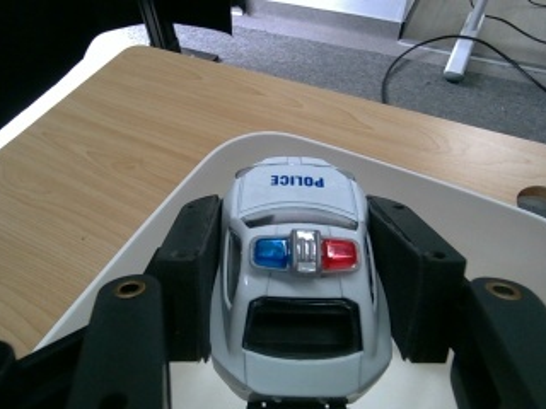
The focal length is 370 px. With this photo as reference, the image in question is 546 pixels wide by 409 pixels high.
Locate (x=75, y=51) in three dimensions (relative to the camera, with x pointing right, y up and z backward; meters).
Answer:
(-0.673, 0.522, -1.235)

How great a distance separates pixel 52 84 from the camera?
3.883 ft

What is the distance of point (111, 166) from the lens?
39.1 cm

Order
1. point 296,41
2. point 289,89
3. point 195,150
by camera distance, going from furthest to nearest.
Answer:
1. point 296,41
2. point 289,89
3. point 195,150

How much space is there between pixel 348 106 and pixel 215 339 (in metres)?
0.403

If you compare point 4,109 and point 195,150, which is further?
point 4,109

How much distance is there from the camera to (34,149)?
41.1 centimetres

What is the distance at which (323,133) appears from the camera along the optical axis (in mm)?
409

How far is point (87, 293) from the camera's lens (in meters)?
0.138

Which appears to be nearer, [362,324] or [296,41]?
[362,324]

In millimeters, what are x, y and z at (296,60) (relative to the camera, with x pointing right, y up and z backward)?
(98, 619, -1592)

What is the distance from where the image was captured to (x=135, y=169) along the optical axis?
0.386 meters

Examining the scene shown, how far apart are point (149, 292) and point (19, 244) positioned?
0.346m

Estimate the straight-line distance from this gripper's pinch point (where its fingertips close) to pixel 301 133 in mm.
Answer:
310

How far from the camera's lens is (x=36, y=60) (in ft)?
3.627

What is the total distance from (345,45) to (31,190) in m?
1.557

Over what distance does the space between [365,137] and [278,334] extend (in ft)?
1.193

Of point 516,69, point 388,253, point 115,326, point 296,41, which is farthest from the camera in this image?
point 296,41

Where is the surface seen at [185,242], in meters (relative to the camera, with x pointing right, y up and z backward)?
(-0.018, -0.008, -0.075)

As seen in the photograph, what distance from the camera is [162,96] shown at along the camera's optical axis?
46.0 centimetres

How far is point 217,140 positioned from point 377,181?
255 millimetres

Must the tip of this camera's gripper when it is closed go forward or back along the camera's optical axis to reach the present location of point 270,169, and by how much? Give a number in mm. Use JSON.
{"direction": "back", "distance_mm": 25}

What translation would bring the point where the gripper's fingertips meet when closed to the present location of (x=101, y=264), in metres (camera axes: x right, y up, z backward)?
(-0.155, -0.047, -0.207)

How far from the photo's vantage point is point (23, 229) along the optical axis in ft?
1.132

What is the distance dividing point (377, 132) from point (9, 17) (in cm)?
111.3

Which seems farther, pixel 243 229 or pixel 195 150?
pixel 195 150

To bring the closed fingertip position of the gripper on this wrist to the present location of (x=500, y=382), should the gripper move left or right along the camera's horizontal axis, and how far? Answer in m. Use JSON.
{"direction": "right", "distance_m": 0.028}
